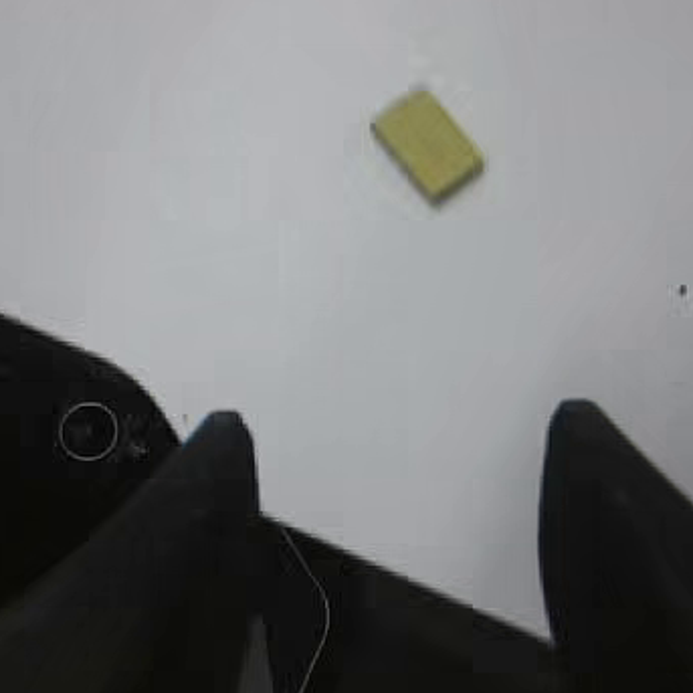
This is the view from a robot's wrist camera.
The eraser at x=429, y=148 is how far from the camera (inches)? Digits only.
11.8
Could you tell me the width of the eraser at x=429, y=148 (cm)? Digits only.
2.2
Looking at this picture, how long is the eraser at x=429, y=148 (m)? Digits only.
0.034
